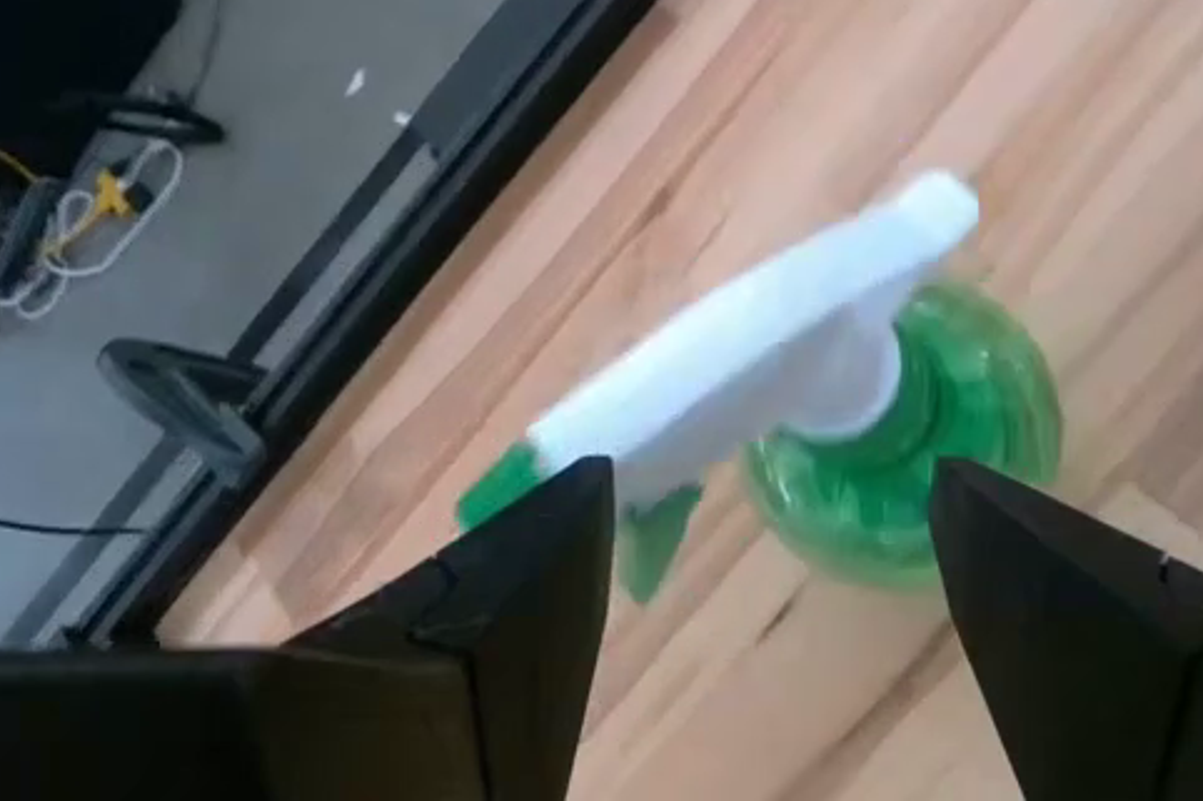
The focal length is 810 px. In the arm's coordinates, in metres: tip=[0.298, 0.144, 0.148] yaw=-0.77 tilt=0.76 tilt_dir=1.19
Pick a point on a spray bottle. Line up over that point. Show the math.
Spray bottle: pixel (844, 368)
Going straight down, the gripper lands at: (914, 580)
Gap right in the picture ≈ 0.006 m, after correcting for the viewing angle (in raw pixels, the point is left of the landing spot)
Gap up in the picture ≈ 0.025 m
Picture right, in the arm's axes = (cos(yaw), sin(yaw)) = (cos(-0.77), sin(-0.77)) = (0.718, -0.696)
Picture up, in the arm's axes = (-sin(yaw), cos(yaw)) = (0.696, 0.718)
Move = gap right * picture right + gap up * picture up = 0.006 * (0.718, -0.696) + 0.025 * (0.696, 0.718) = (0.022, 0.014) m
Target = tip + move = (0.298, 0.144) + (0.022, 0.014) = (0.320, 0.158) m
Distance to move = sqrt(0.022^2 + 0.014^2) = 0.026 m
Lined up to begin with (within 0.02 m)? 0.026 >= 0.02, so no
